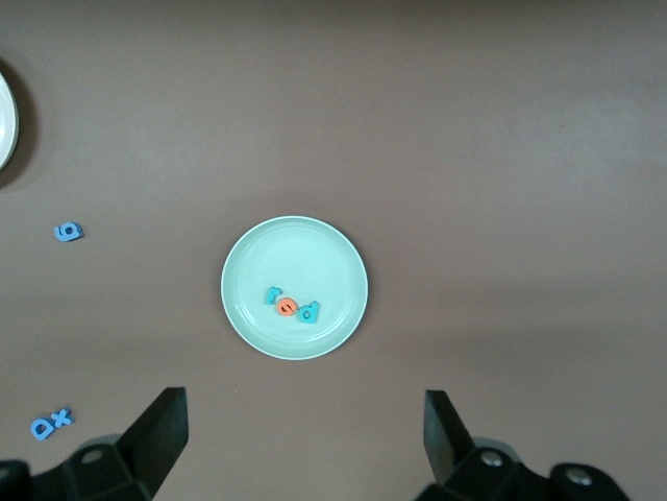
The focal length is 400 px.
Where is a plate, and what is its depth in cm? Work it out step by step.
Position in the image: (295, 281)
Edges: (221, 288), (367, 288)
Size in the image = 367 - 221 = 146 px
True size ≈ 19.9 cm
Distance from the camera = focal length × true size / size in the image = 400 × 19.9 / 146 = 54.5 cm
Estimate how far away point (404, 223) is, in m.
0.558
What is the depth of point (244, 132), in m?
0.547
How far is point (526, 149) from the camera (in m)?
0.543
